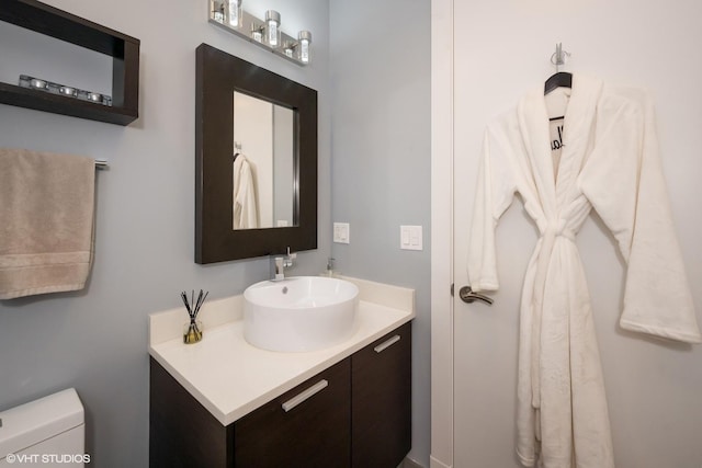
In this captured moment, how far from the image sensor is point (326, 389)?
0.92 metres

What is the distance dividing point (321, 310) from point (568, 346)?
2.60 ft

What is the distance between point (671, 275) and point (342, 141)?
4.50 feet

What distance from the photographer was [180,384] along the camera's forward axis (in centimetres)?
87

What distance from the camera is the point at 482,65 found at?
1147mm

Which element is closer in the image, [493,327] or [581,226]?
[581,226]

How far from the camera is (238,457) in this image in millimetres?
716

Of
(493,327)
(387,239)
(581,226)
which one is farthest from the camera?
(387,239)

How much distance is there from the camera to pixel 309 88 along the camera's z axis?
1507 mm

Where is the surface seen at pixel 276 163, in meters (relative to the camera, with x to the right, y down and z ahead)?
(-0.36, -0.34, 1.41)

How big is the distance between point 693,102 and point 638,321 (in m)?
0.63

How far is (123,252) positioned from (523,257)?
4.65 ft

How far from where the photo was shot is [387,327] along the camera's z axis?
1.19 m

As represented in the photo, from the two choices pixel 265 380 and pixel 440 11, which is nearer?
pixel 265 380

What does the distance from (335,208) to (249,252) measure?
57 cm

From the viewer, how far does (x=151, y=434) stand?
1042 mm

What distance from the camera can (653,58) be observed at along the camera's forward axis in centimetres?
86

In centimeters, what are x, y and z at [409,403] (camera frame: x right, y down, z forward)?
(28, 80, 138)

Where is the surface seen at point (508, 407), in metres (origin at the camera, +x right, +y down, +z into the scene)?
(0.61, 0.67, 1.13)

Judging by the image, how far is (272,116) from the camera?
54.1 inches

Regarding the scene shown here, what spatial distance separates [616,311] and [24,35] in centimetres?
195

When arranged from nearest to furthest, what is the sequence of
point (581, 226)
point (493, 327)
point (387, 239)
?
point (581, 226)
point (493, 327)
point (387, 239)

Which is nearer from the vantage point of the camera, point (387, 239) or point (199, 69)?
point (199, 69)
